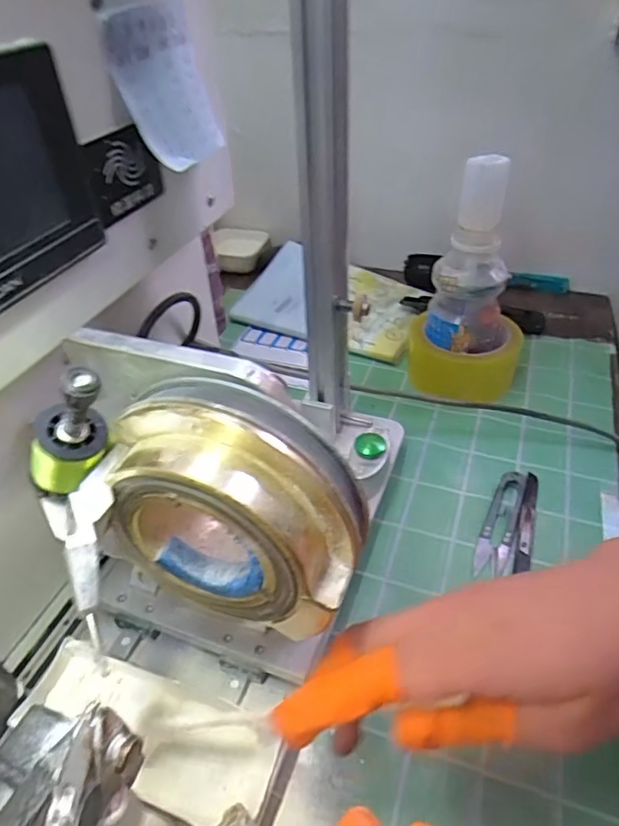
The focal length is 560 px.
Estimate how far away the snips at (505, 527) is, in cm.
41.8
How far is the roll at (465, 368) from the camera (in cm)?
53.8
